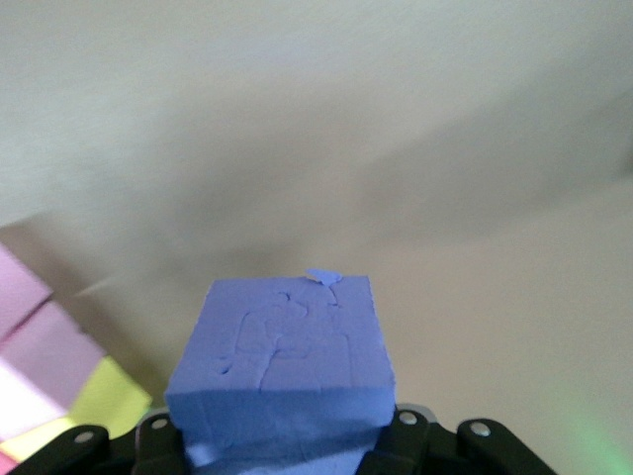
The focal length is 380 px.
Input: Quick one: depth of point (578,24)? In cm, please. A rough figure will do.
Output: 21
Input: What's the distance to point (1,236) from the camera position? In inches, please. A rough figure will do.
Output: 11
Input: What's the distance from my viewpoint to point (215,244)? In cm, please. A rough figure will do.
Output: 27
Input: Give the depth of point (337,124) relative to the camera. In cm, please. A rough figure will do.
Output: 23
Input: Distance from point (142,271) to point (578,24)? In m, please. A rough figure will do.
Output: 0.32
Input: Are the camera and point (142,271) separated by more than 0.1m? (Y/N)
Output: Y
